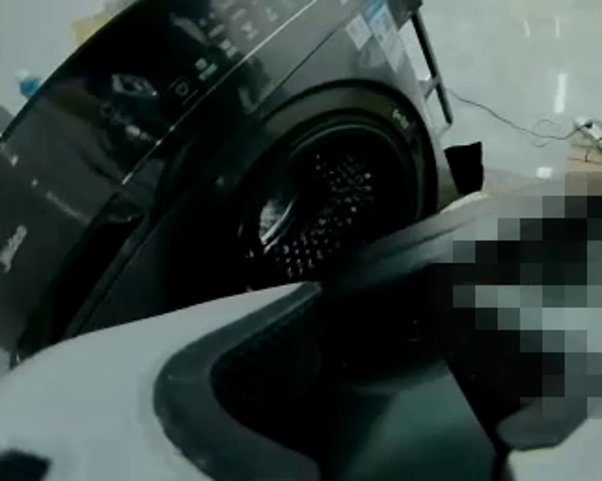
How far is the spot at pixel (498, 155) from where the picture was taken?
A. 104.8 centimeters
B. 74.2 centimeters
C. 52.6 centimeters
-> A.
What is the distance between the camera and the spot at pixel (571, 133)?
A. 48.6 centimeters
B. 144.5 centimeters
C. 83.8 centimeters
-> C.
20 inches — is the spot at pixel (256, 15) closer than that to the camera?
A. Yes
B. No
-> A.
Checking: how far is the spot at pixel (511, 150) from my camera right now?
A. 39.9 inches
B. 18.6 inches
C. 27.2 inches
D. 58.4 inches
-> A.
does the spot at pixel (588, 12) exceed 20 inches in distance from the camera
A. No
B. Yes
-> B.
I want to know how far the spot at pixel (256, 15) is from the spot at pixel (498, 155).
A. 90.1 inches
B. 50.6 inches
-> B.
